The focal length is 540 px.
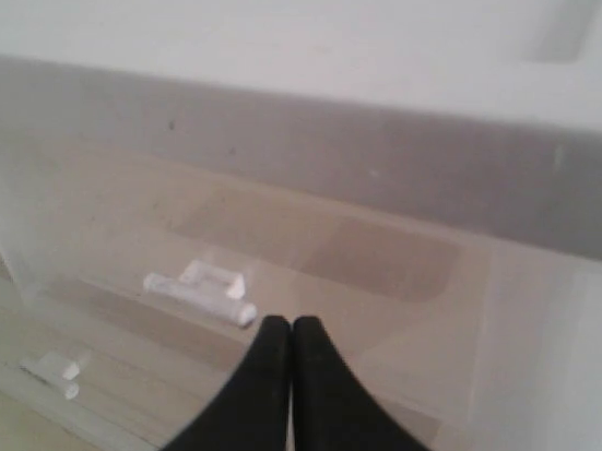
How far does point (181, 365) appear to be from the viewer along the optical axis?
174mm

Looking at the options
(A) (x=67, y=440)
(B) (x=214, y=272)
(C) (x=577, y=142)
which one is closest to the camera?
(C) (x=577, y=142)

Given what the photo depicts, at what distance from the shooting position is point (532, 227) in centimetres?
7.3

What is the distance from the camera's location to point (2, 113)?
0.385ft

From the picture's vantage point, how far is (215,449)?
69 mm

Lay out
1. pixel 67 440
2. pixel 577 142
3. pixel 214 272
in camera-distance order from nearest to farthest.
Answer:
pixel 577 142, pixel 214 272, pixel 67 440

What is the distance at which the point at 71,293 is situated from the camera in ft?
0.60

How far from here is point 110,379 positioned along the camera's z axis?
21.5 centimetres

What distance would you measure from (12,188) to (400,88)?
12.9cm

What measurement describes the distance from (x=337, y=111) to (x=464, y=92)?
1.8 cm

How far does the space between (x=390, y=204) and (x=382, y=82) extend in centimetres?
1.8

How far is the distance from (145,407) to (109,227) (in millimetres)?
96

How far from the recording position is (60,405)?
323 mm

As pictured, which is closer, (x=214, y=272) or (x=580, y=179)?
(x=580, y=179)

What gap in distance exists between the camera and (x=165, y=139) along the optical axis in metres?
0.10

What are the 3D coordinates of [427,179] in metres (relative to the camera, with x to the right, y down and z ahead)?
(0.018, -0.007, 0.077)

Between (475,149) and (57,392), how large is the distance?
0.20 m

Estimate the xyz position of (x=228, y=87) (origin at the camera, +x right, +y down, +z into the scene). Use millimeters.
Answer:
(-12, -22, 87)

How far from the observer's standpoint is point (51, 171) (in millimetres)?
149

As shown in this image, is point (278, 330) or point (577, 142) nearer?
point (577, 142)

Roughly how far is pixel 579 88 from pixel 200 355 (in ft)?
0.43

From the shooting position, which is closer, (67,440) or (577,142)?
(577,142)

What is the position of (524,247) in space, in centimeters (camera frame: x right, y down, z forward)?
(3.2, 0.3, 7.6)
